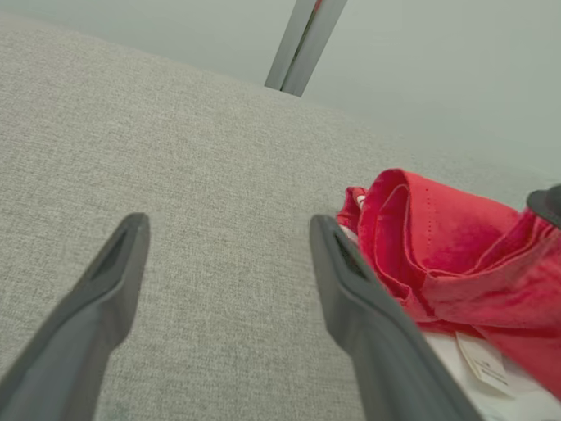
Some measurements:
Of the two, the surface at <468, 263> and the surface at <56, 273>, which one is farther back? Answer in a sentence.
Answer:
Between the surface at <468, 263> and the surface at <56, 273>, the object deeper in the scene is the surface at <468, 263>.
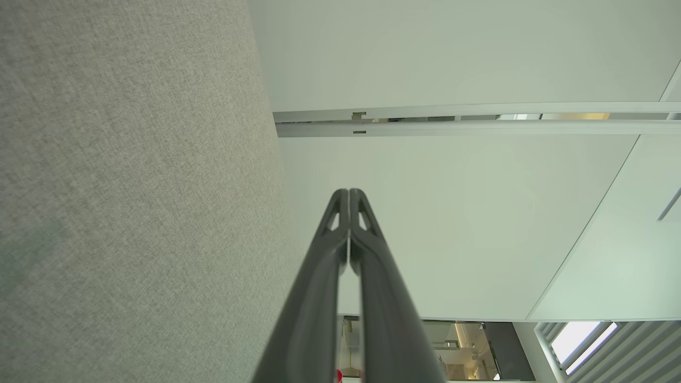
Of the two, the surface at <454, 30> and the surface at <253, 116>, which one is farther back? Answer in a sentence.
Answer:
Between the surface at <454, 30> and the surface at <253, 116>, the object deeper in the scene is the surface at <454, 30>.
